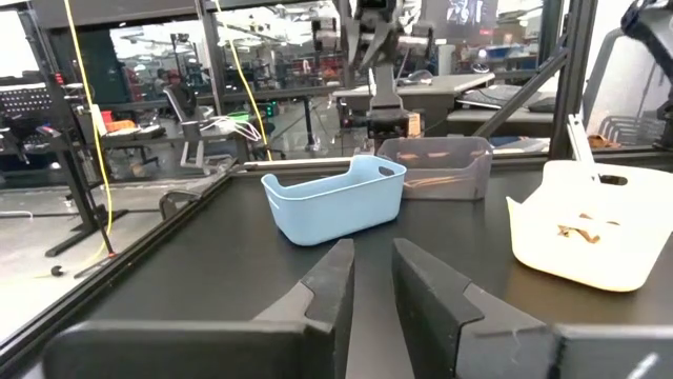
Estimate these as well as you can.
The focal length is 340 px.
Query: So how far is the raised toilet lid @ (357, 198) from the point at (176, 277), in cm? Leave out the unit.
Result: not in this picture
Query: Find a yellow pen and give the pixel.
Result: yellow pen not visible
